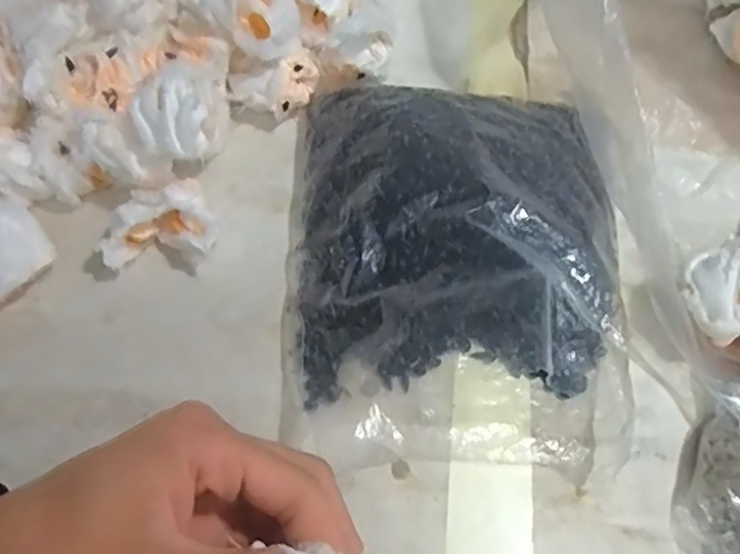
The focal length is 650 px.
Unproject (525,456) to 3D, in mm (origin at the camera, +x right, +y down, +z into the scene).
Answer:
(83, 96, 347)

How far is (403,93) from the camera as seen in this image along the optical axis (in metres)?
0.419

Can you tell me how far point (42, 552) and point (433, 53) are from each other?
399mm

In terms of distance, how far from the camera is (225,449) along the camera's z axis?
22.2 centimetres

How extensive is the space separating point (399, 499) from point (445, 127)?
0.700 feet

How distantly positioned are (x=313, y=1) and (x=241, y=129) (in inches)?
3.97

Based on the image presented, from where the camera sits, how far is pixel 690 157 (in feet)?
1.476

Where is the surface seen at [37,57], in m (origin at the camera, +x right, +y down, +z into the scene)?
(-0.197, -0.130, 0.387)

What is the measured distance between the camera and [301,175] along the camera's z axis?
1.361 ft

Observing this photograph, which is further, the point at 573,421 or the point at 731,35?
the point at 731,35

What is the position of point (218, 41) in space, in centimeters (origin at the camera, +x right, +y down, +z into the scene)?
(-9.3, -14.5, 40.1)

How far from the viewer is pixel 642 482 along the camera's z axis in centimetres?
34.6

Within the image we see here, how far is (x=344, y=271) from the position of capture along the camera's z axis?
36.0 cm

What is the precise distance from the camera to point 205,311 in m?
0.374

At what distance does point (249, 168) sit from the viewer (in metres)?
0.423

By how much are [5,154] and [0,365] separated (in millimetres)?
119

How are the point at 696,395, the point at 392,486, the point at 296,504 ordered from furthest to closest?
1. the point at 696,395
2. the point at 392,486
3. the point at 296,504

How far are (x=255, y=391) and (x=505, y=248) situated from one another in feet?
0.505

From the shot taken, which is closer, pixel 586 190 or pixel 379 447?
pixel 379 447

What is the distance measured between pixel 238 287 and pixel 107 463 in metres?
0.178

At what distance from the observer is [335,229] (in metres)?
0.371

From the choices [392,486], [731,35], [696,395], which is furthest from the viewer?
[731,35]

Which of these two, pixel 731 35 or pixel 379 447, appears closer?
pixel 379 447
